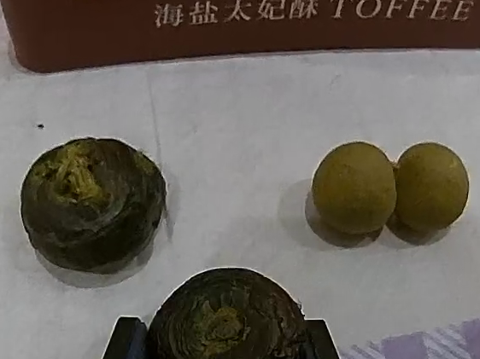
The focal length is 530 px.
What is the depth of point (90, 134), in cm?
16.2
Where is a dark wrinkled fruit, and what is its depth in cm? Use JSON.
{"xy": [227, 336], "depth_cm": 10.9}
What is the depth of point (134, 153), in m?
0.139
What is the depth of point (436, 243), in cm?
14.8
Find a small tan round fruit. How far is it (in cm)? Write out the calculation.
Position in the image: (355, 182)
Endpoints: (351, 142), (356, 234)
Size in pixels = sqrt((356 - 351)^2 + (234 - 142)^2) = 92 px
Real size: about 2.5 cm
Distance = focal length * real size / size in pixels = 530 * 2.5 / 92 = 14.4 cm
